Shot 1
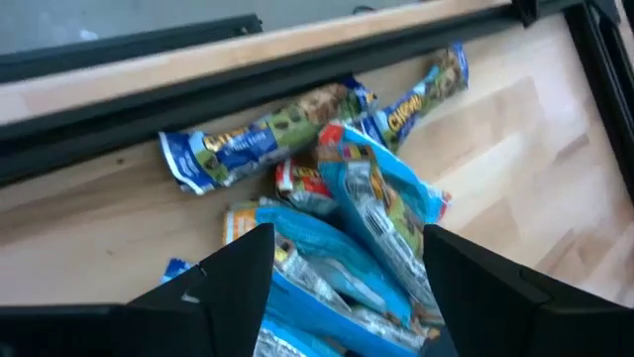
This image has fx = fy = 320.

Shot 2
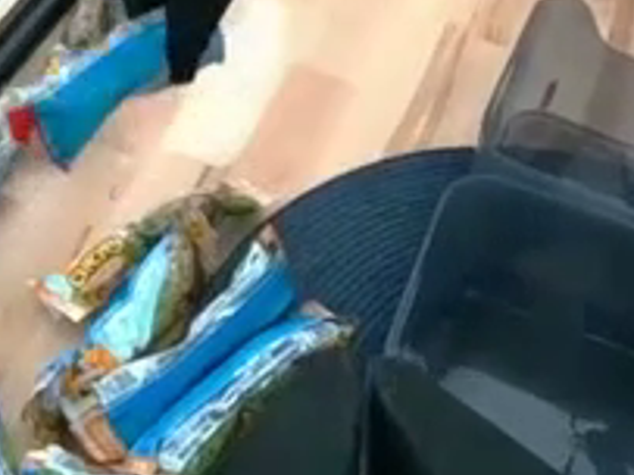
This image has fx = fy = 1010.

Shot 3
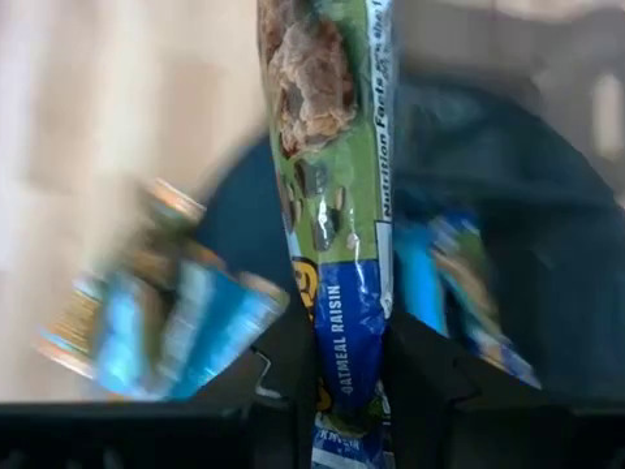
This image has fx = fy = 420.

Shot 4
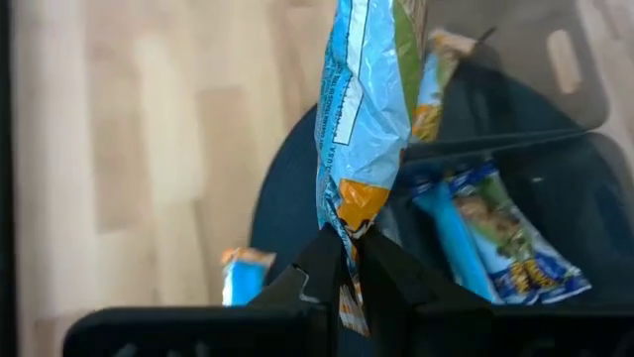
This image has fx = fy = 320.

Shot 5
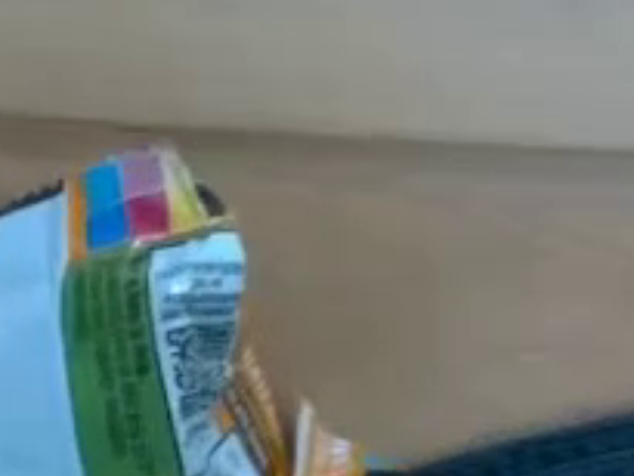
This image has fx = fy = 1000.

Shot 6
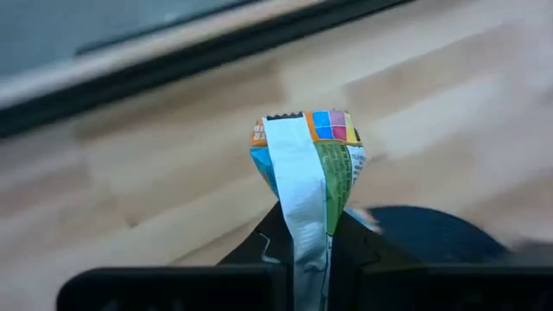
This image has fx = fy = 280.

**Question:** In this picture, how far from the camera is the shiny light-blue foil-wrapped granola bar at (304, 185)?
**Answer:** 7.9 centimetres

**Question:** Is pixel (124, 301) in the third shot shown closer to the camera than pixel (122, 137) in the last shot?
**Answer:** no

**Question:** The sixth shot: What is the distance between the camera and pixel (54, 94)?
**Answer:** 20.0 centimetres

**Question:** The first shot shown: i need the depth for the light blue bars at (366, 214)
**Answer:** 15.8 centimetres

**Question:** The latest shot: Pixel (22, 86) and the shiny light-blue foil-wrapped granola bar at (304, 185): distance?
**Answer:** 22.9 centimetres

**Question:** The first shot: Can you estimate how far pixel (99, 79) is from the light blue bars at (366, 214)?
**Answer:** 14.3 centimetres

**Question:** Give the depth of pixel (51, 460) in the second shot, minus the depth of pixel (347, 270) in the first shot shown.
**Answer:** 23.9 centimetres

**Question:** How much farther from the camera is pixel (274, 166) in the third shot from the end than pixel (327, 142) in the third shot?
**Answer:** 19.0 centimetres

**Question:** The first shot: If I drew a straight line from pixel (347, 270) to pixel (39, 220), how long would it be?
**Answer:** 14.7 centimetres

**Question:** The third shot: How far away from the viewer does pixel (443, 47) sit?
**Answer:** 32.7 centimetres

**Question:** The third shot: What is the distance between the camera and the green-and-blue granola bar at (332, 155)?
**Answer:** 8.6 centimetres

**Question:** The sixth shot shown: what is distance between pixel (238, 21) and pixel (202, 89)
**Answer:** 6.3 centimetres

